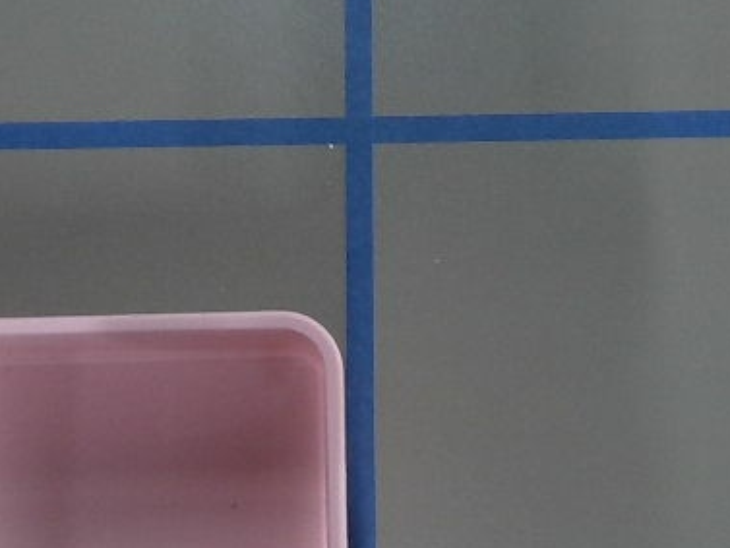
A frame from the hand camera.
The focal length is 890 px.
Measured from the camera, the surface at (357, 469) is 322 mm away.
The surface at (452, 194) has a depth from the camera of 329 mm.
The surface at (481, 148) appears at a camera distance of 330 mm.
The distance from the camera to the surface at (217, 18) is 336 mm.
